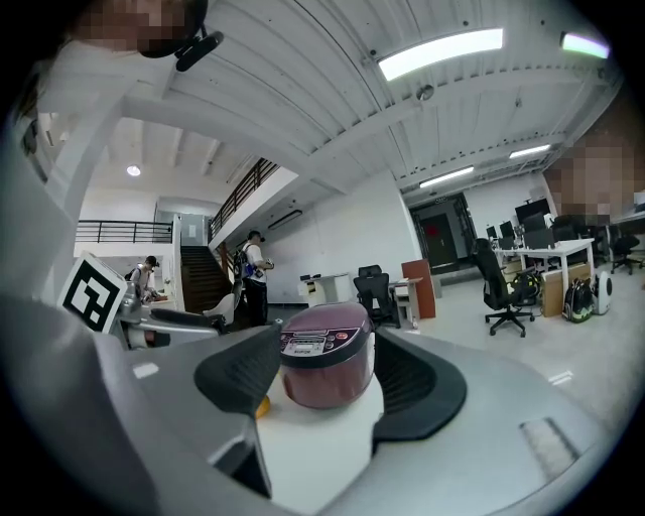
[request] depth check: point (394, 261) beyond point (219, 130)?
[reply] Yes.
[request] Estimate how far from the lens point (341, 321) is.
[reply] 0.35 m.
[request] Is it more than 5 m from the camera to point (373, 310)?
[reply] No.
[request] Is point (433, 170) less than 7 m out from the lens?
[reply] Yes.
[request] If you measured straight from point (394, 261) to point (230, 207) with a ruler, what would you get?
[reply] 4.81 m.
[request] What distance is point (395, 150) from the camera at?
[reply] 2.17 m.
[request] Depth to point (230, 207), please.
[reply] 4.18 m.
